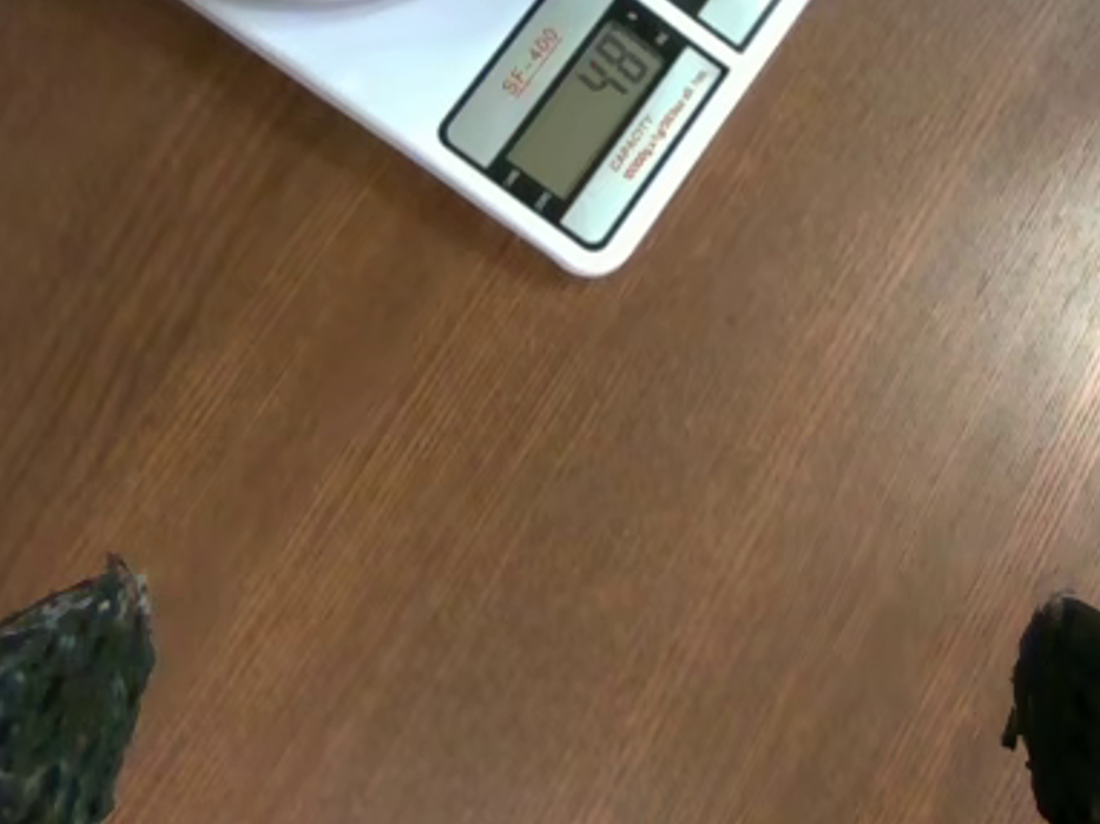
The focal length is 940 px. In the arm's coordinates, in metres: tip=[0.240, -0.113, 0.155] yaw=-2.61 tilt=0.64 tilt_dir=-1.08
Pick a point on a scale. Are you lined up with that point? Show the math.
Scale: at (627, 67)
Spot straight below the gripper: (577, 538)
Offset right in the image ≈ 0.013 m
Offset up in the image ≈ 0.132 m
Image right, in the arm's axes = (cos(yaw), sin(yaw)) = (cos(-2.61), sin(-2.61)) = (-0.862, -0.507)
Image up, in the arm's axes = (-sin(yaw), cos(yaw)) = (0.507, -0.862)
Move = offset right × image right + offset up × image up = 0.013 × (-0.862, -0.507) + 0.132 × (0.507, -0.862) = (0.056, -0.120) m
Target = tip + move = (0.240, -0.113) + (0.056, -0.120) = (0.296, -0.233) m
Distance to move = √(0.056² + (-0.120)²) = 0.132 m
Lined up (within 0.02 m)? 0.132 ≥ 0.02, so no
